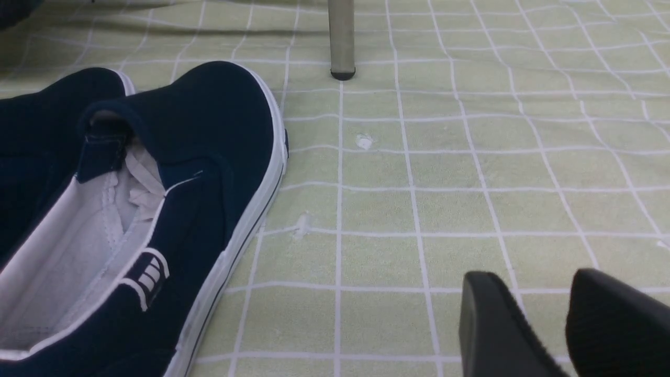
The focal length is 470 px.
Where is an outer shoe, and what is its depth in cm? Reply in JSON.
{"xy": [108, 254], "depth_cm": 27.5}
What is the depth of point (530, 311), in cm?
24.6
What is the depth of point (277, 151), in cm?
29.9
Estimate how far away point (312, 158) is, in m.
0.348
